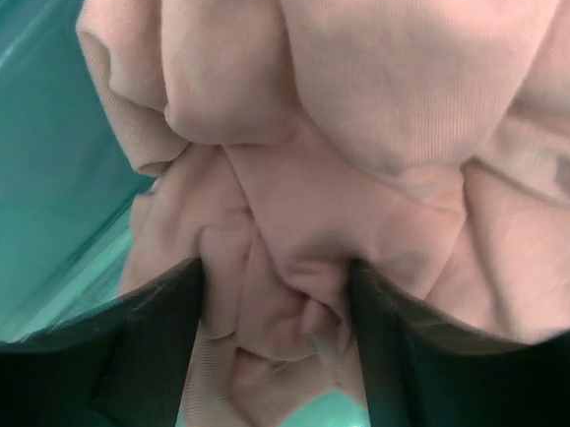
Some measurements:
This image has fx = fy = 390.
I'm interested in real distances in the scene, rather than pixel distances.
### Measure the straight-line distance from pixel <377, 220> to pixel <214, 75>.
6.5cm

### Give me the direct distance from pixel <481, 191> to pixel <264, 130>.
7.4cm

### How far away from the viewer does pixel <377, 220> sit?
12.4cm

